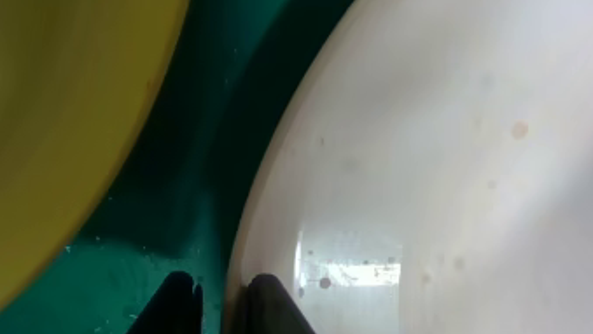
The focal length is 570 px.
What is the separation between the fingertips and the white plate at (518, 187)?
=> Roughly 6 cm.
